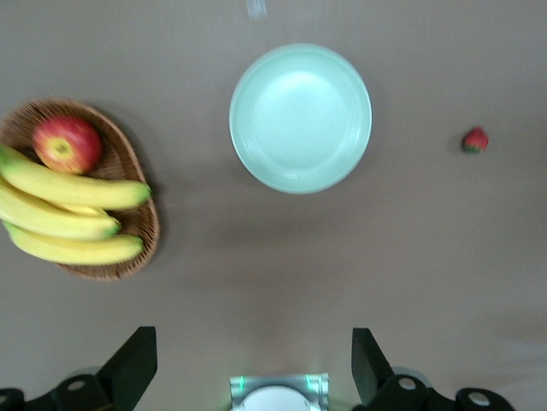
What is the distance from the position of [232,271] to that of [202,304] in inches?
3.40

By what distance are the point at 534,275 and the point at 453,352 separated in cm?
20.3

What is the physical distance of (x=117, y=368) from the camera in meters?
0.114

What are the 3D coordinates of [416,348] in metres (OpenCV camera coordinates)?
(0.268, 0.266, 0.627)

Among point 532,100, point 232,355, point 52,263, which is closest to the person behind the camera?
point 532,100

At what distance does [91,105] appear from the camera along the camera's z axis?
1.540ft

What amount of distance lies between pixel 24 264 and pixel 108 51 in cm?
37.9

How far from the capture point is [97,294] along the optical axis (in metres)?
0.575

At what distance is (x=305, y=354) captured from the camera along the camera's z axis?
0.627 m

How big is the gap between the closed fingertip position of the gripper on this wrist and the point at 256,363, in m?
0.524

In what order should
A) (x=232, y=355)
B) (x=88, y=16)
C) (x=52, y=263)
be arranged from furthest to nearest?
(x=232, y=355)
(x=52, y=263)
(x=88, y=16)

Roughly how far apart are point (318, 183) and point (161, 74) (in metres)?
0.269

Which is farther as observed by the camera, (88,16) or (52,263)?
(52,263)

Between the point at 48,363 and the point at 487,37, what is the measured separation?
2.993 ft

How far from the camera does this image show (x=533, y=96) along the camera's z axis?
0.475 meters

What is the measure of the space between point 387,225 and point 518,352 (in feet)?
1.282

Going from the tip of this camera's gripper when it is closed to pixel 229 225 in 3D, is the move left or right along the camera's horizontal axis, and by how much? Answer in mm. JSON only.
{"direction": "left", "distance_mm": 65}

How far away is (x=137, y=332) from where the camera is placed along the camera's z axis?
0.142 metres

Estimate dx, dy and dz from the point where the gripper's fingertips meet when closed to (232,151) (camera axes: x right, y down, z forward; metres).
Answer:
(-0.054, -0.149, 0.331)

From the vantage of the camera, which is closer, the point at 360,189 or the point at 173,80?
the point at 173,80

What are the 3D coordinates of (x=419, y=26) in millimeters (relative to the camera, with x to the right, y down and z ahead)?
(193, -247, 443)

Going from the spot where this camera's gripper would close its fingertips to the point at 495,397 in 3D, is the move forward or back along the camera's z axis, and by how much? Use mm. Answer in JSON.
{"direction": "back", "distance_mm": 70}

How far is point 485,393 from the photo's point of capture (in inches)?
3.77

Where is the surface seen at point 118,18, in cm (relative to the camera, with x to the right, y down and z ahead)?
(-20.8, -25.2, 43.3)

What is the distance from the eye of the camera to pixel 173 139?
488 millimetres

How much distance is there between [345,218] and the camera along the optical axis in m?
0.535

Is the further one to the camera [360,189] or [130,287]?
[130,287]
